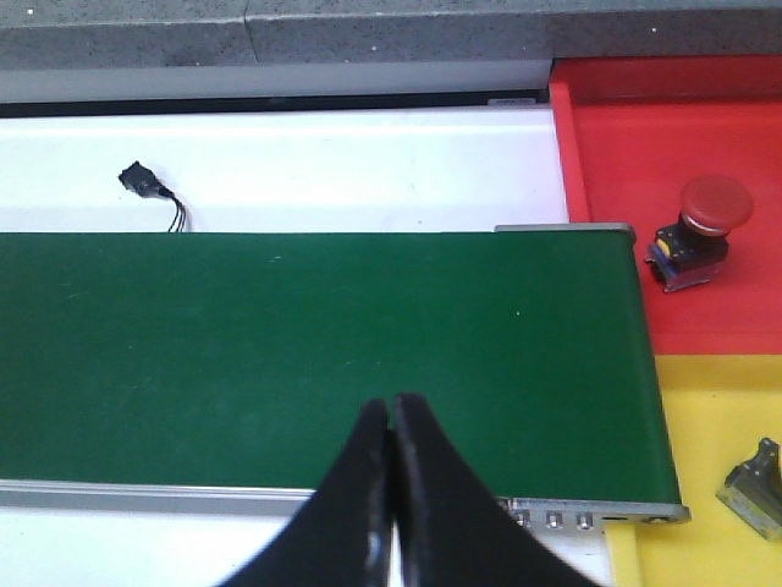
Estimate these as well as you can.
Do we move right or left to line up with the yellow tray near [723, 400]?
Right.
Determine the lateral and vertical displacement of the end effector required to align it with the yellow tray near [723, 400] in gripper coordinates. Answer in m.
0.19 m to the right; 0.11 m down.
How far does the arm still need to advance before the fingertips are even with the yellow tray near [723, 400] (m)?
0.20 m.
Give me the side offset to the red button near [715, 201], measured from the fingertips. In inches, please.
7 in to the right.
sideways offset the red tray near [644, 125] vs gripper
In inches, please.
8 in to the right.
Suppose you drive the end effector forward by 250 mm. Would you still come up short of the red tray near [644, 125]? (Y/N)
Y.
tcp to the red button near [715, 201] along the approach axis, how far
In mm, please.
225 mm.
